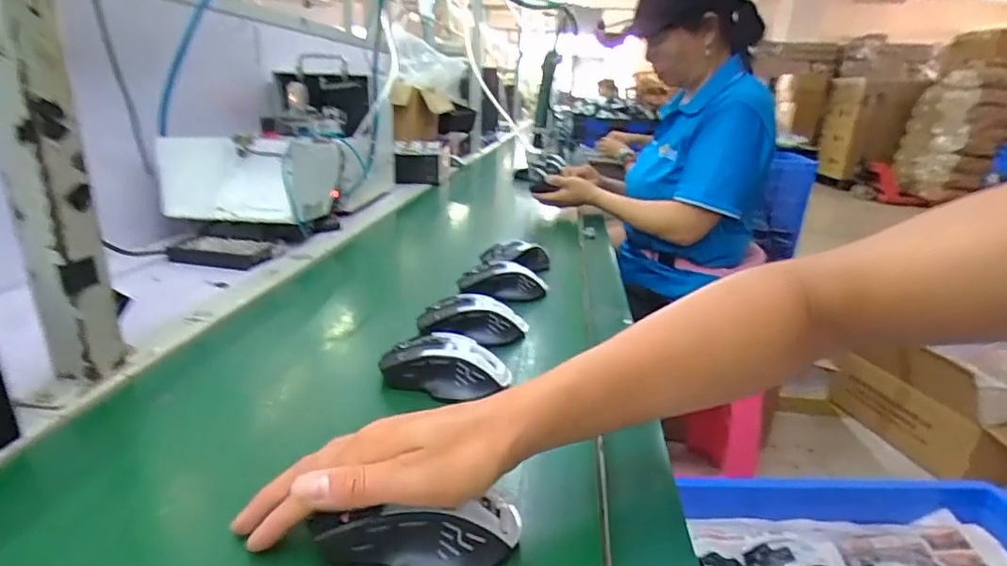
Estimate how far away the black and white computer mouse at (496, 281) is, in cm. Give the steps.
Edge pixels: (461, 275), (547, 292)
Physical size ≈ 11.5 cm
Size in pixels = √((547 - 461)² + (292 - 275)²) = 88 px
Focal length ≈ 540 px
Distance from the camera = focal length × physical size / size in pixels = 540 × 11.5 / 88 = 70.6 cm
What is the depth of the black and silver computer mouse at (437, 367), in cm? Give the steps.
Edge pixels: (386, 352), (510, 383)
Physical size ≈ 11.5 cm
Size in pixels = √((510 - 386)² + (383 - 352)²) = 128 px
Distance from the camera = focal length × physical size / size in pixels = 540 × 11.5 / 128 = 48.5 cm
